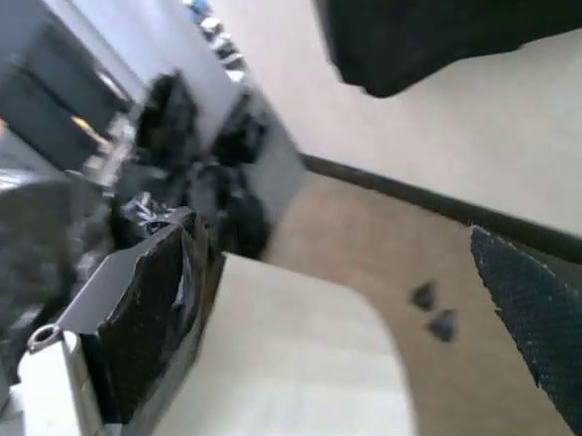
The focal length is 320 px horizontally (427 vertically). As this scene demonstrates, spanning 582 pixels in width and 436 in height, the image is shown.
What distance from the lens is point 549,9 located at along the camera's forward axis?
0.261 meters

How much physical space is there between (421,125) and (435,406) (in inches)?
13.58

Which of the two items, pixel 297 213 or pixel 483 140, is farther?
pixel 297 213

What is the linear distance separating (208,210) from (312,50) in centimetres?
56.8

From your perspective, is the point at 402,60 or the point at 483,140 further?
the point at 483,140

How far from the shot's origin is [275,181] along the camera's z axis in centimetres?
109.2

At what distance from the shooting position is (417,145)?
1.877 feet

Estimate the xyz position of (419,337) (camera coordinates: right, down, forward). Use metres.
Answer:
(0.236, 0.164, 0.582)

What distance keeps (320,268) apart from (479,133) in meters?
0.435

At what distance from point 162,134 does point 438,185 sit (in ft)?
2.968

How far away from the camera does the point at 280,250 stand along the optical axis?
91.9 centimetres

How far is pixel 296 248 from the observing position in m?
0.881

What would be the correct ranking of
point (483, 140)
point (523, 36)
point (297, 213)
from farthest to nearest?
point (297, 213)
point (483, 140)
point (523, 36)

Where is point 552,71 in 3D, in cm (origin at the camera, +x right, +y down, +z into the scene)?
(27.0, -11.3, 32.9)

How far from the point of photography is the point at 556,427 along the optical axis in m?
0.423

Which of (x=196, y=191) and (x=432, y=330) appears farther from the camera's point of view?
(x=196, y=191)

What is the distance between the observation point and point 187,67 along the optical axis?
1.310m

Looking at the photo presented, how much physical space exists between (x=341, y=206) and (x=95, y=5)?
993 millimetres

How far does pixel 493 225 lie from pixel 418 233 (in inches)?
5.60

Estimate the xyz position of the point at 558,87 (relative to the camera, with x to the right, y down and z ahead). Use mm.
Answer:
(282, -103, 336)

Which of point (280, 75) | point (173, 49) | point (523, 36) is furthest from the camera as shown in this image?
point (173, 49)

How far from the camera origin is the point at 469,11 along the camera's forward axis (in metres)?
0.286

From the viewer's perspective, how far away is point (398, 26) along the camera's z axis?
0.303 meters
